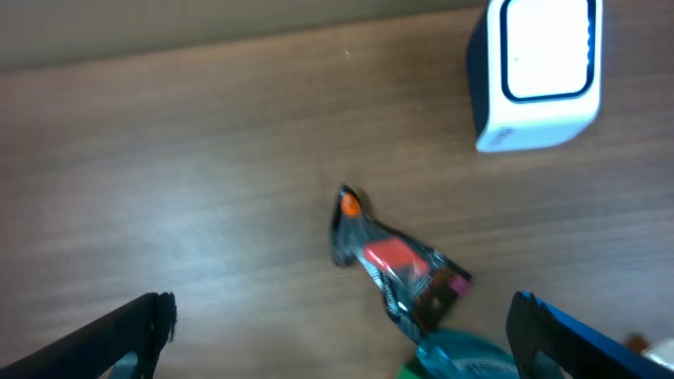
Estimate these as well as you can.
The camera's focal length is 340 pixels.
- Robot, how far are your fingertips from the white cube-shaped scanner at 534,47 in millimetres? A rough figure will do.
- 271 millimetres.
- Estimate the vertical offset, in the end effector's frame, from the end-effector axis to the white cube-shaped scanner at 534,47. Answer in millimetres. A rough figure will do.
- 56 millimetres up.
